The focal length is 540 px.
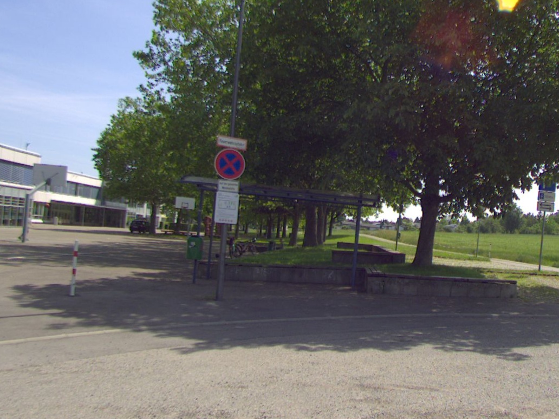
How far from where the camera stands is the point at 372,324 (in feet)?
29.2

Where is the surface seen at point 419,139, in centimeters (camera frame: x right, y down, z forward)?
(312, -149, 1175)

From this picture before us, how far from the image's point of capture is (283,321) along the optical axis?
30.2ft

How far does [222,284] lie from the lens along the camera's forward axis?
13879mm

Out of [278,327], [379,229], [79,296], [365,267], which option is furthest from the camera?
[379,229]

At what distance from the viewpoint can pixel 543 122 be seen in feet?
34.7

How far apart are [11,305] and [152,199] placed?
5191cm

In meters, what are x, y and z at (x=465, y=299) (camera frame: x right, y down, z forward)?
(4.21, 1.96, 11.71)

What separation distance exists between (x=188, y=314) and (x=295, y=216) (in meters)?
37.8

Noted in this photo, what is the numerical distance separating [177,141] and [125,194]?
33.2 m

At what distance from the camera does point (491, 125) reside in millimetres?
11503

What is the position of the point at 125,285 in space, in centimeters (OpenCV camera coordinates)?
(-342, 166, 1256)

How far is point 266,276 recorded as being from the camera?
15.4 m

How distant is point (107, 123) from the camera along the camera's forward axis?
5946cm

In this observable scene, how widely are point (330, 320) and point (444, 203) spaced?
34.7ft

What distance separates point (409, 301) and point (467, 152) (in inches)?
135

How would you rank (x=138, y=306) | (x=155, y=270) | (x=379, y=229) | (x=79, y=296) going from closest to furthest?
(x=138, y=306) → (x=79, y=296) → (x=155, y=270) → (x=379, y=229)

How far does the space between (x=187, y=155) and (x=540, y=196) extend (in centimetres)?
1505

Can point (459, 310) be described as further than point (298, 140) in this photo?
No

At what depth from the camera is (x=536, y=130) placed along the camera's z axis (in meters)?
10.6

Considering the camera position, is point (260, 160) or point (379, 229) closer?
point (260, 160)

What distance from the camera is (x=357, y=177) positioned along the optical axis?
1943 centimetres

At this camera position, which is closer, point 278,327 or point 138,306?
point 278,327
